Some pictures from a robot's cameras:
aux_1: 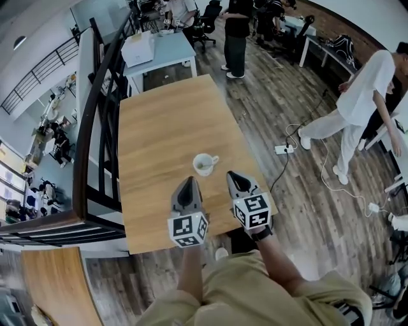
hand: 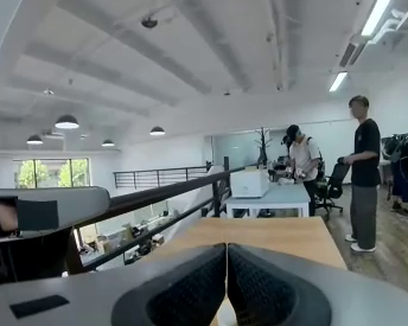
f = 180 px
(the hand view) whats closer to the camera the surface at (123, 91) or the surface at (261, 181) the surface at (261, 181)
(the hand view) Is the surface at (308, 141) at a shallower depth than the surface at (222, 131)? yes
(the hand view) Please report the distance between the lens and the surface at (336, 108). 4.50 m
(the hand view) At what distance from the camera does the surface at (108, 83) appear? 4.23 m
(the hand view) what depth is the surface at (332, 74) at 3.74 m
